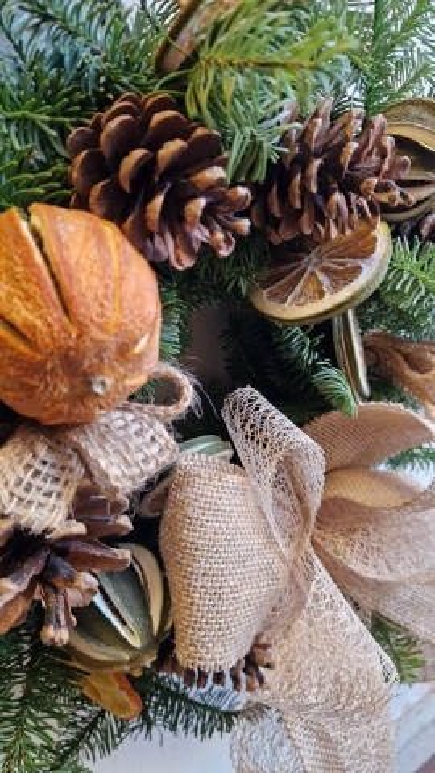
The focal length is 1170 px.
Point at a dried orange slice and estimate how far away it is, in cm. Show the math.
Pixel: (326, 277)
Opposite edges: (258, 310), (390, 243)
Size in pixels = sqrt((390 - 258)**2 + (310 - 243)**2) = 148 px
Actual size ~ 5.3 cm
Depth = focal length * actual size / size in pixels = 1170 * 5.3 / 148 = 41.9 cm
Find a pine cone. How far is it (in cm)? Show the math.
Pixel: (157, 179)
Opposite edges: (91, 123), (234, 243)
Size in pixels = sqrt((234 - 91)**2 + (243 - 123)**2) = 187 px
Actual size ~ 5.6 cm
Depth = focal length * actual size / size in pixels = 1170 * 5.6 / 187 = 35.0 cm
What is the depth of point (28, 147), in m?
0.353
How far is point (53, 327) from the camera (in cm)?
33.0
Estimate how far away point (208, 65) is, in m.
0.337
